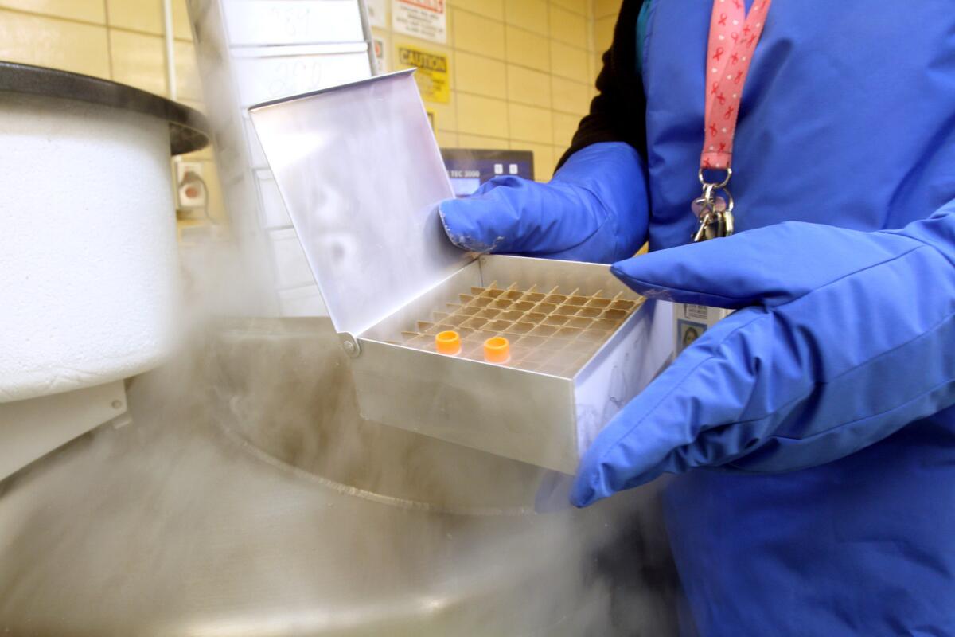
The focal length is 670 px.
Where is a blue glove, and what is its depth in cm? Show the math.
Position in the image: (559, 210)
Opposite edges: (444, 228), (645, 195)
Apparent size = sqrt((645 - 444)^2 + (228 - 195)^2) = 204 px
Real size ≈ 13.0 cm
Distance = focal length * real size / apparent size = 670 * 13.0 / 204 = 42.7 cm
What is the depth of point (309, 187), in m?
0.317
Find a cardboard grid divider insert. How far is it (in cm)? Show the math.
Position in the image: (529, 326)
Opposite edges: (401, 334), (641, 302)
Apparent size = sqrt((641 - 401)^2 + (334 - 302)^2) = 242 px
Real size ≈ 11.9 cm
Distance = focal length * real size / apparent size = 670 * 11.9 / 242 = 32.9 cm
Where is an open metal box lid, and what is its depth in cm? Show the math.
Position in the image: (362, 193)
Opposite edges: (331, 87), (396, 310)
Apparent size = sqrt((396 - 331)^2 + (310 - 87)^2) = 232 px
Real size ≈ 11.7 cm
Distance = focal length * real size / apparent size = 670 * 11.7 / 232 = 33.8 cm
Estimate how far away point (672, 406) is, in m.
0.259
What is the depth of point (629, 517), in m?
0.406
